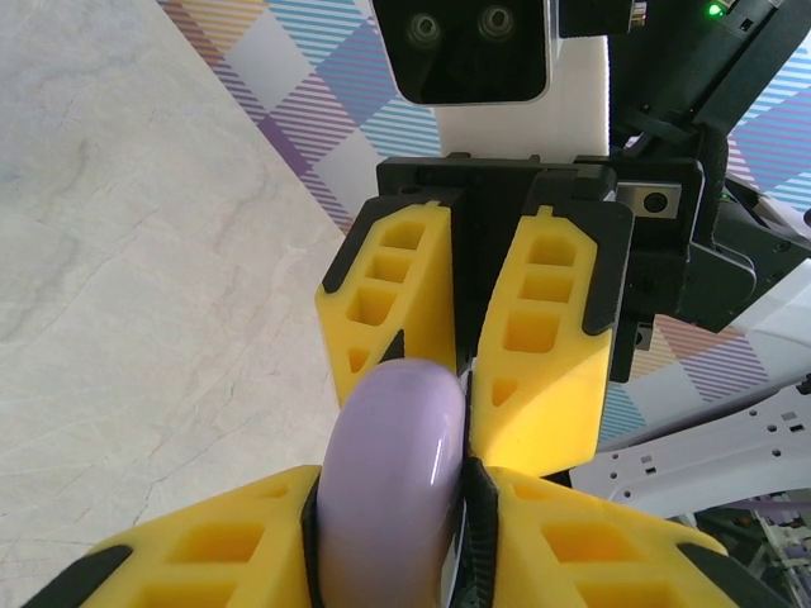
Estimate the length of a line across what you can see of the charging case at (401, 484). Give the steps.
True size: about 2.2 cm
Edges: (319, 479), (459, 489)
Size in the image = sqrt((459 - 319)^2 + (489 - 479)^2) = 140 px
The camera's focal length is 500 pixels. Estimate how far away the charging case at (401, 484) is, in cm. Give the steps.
Depth = focal length * true size / size in the image = 500 * 2.2 / 140 = 7.9 cm
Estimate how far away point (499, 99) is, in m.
0.128
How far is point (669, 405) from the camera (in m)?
0.752
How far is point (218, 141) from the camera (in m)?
0.520
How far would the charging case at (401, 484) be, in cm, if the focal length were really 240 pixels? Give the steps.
Depth = focal length * true size / size in the image = 240 * 2.2 / 140 = 3.8 cm
